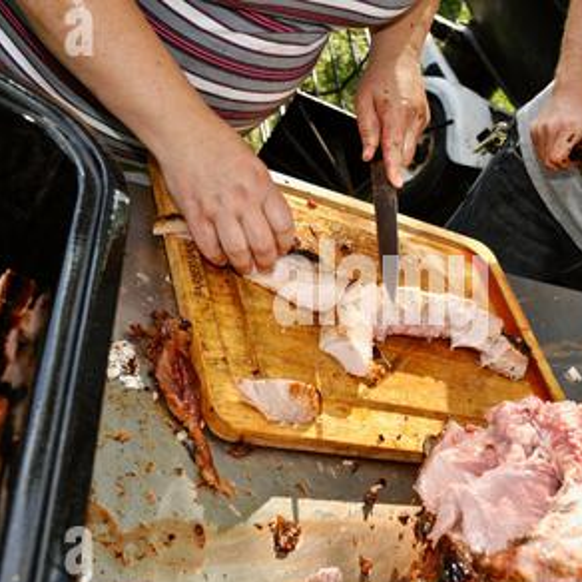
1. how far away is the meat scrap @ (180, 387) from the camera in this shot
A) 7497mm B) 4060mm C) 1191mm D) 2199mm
C)
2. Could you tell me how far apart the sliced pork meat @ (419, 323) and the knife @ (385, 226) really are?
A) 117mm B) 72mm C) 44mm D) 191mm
A)
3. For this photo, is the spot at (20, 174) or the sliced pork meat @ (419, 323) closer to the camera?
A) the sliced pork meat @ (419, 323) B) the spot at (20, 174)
B)
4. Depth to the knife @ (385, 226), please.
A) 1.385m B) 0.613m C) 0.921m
A)
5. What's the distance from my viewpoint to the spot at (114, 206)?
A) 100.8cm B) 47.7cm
A)
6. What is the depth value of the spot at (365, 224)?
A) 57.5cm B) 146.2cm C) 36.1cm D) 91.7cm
B)
